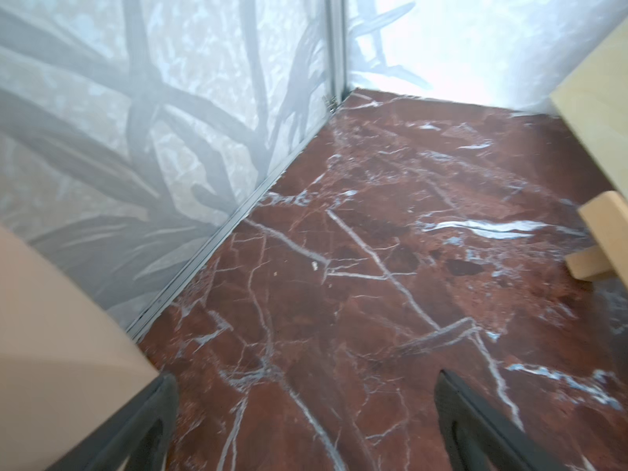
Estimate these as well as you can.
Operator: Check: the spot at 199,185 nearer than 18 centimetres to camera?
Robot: No.
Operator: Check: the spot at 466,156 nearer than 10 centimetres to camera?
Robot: No.
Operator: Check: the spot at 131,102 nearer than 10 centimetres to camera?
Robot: No.
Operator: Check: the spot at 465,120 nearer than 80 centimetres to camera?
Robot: Yes.
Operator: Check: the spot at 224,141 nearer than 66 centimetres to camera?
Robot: Yes.
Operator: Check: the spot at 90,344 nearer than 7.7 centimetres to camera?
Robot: No.
